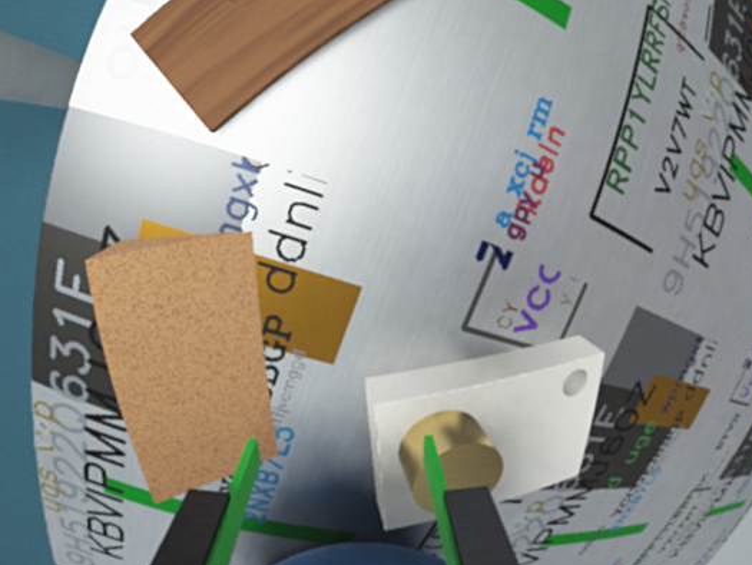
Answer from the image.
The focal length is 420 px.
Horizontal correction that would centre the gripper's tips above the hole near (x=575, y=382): 0.13 m
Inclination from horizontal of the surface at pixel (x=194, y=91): 0 degrees
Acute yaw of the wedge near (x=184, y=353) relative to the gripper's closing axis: 89 degrees
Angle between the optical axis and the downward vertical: 20 degrees
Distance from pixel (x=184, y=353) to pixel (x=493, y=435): 0.16 m
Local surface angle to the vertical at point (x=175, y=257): 60 degrees
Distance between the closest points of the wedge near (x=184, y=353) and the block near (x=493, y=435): 0.05 m
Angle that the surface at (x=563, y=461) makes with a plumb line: 90 degrees
